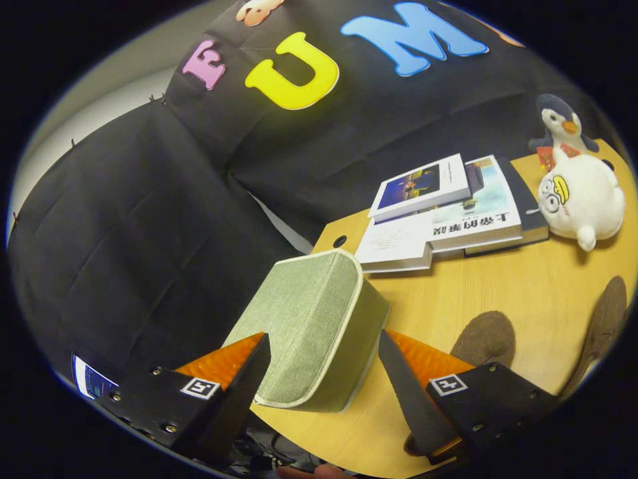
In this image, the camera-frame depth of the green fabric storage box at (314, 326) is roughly 25 cm.
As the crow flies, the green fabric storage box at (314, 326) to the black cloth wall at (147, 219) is 97 cm.
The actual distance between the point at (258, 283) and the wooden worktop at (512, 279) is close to 103 cm.
